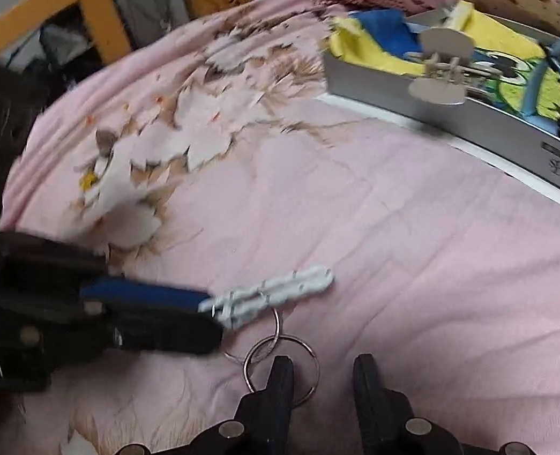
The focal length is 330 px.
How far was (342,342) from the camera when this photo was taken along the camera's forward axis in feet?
0.37

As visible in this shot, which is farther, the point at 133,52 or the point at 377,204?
the point at 133,52

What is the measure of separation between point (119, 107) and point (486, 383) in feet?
1.27

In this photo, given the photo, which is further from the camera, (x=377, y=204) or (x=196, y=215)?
(x=196, y=215)

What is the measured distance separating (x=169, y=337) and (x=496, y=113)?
0.19 m

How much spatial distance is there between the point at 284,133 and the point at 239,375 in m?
0.16

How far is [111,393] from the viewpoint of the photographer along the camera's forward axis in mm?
116

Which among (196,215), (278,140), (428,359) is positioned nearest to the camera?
(428,359)

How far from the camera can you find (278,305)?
0.13 meters

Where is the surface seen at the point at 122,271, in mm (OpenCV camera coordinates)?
(-84, 20, 160)

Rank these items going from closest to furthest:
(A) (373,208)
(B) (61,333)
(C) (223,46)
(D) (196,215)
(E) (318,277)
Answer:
(B) (61,333) < (E) (318,277) < (A) (373,208) < (D) (196,215) < (C) (223,46)

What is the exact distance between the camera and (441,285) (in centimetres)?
11.8

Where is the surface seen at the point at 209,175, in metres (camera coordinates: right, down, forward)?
(-0.044, -0.033, 0.200)

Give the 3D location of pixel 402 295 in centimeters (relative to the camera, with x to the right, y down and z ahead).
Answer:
(4.7, 2.6, 12.0)

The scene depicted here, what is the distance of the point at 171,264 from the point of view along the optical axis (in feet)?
0.51

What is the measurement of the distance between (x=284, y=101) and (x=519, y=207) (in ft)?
0.61

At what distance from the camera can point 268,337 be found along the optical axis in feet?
0.40

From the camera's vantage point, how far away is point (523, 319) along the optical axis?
98 millimetres

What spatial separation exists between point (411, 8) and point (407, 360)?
469 mm

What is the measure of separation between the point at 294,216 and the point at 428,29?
0.449ft

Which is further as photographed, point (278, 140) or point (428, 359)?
point (278, 140)

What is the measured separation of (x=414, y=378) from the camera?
98 millimetres

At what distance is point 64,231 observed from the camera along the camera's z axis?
0.20 meters
